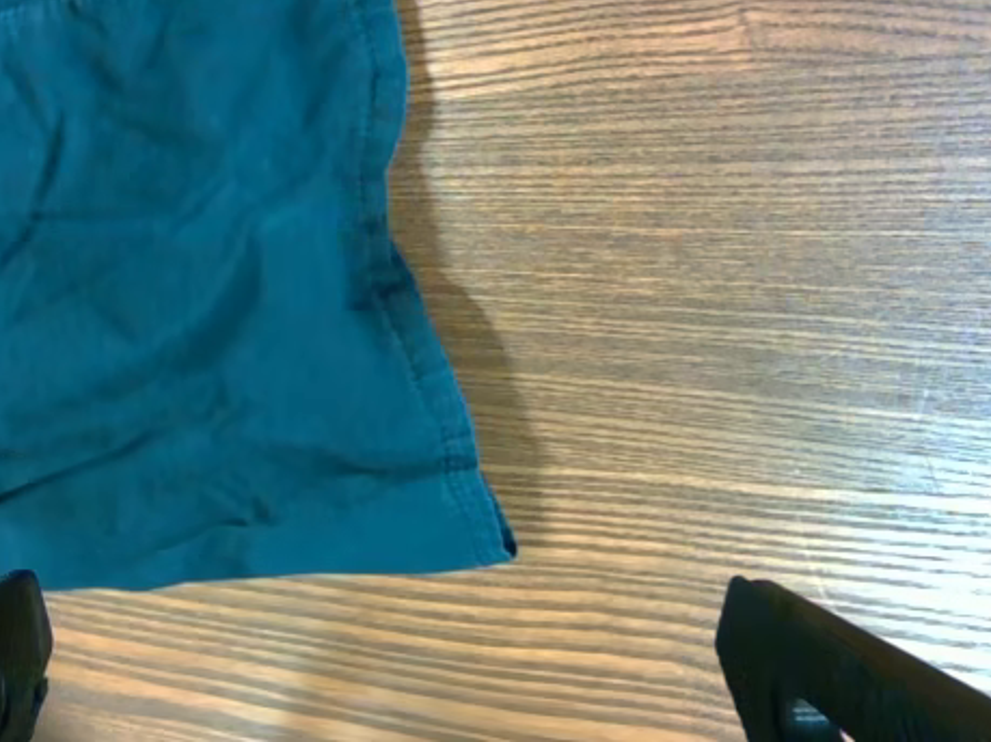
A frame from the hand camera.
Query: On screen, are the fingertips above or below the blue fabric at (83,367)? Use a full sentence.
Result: In the frame, the fingertips are below the blue fabric at (83,367).
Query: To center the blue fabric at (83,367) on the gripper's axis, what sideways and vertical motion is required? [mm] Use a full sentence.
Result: The alignment correction needed for the blue fabric at (83,367) in the tool frame is 124 mm left and 47 mm down.
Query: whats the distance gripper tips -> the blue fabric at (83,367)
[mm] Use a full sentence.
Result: The blue fabric at (83,367) lies roughly 217 mm from the fingertips.
